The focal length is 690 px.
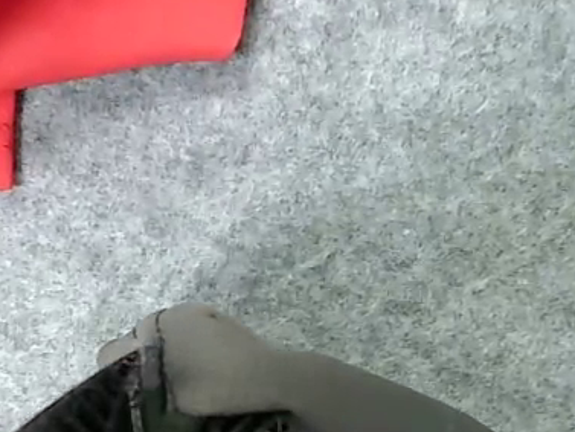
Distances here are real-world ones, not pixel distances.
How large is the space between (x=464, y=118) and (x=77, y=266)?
0.114 metres

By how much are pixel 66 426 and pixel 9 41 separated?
100 mm

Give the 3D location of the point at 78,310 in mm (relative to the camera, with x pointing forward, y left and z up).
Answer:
(190, 59, -27)

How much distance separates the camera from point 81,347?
191 mm

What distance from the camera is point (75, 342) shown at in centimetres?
19.1

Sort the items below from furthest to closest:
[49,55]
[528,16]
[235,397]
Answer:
[528,16] > [49,55] > [235,397]

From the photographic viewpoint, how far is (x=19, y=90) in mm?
183

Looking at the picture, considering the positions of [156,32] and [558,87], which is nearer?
[156,32]

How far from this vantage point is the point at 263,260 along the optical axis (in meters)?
0.194

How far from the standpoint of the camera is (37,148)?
0.606ft

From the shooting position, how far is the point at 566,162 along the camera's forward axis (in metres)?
0.201

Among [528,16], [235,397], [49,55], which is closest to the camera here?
[235,397]

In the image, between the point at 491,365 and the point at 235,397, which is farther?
the point at 491,365

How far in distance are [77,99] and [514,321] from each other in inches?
5.38

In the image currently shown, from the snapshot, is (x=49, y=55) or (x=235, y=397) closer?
(x=235, y=397)

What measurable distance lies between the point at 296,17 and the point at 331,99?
0.024 m

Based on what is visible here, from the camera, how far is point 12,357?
0.190 metres

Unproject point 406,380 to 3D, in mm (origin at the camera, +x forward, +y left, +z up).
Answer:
(202, -34, -47)

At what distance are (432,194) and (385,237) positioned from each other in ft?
0.056

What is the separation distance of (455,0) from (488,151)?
0.041 meters

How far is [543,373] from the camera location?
0.206 m

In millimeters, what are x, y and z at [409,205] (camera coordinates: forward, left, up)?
(198, -33, 3)

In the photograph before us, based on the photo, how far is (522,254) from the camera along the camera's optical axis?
0.664 ft
